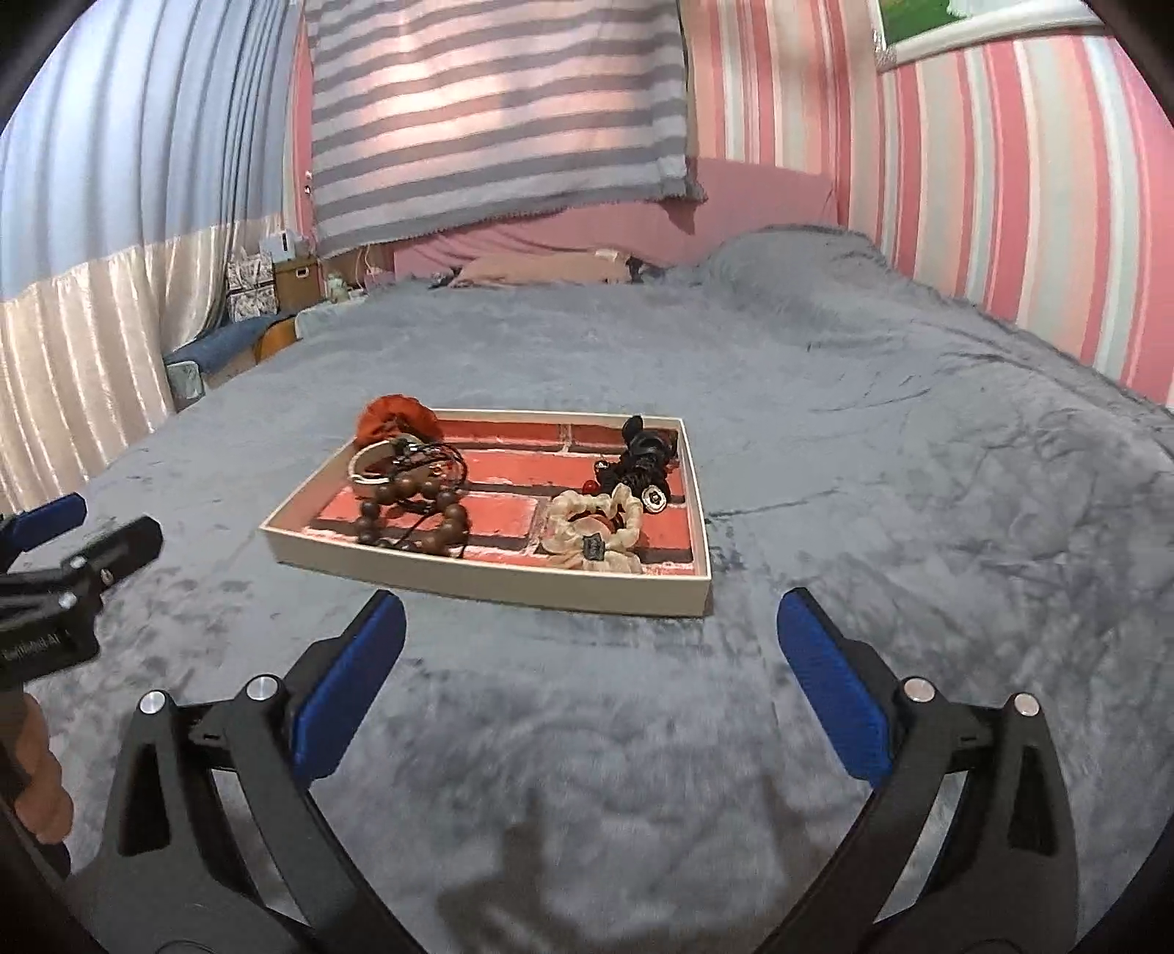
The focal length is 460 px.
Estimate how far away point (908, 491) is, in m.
0.352
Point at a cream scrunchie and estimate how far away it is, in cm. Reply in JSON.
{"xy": [569, 534], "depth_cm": 30.0}
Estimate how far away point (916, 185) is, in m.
1.015
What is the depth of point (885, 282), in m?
1.076
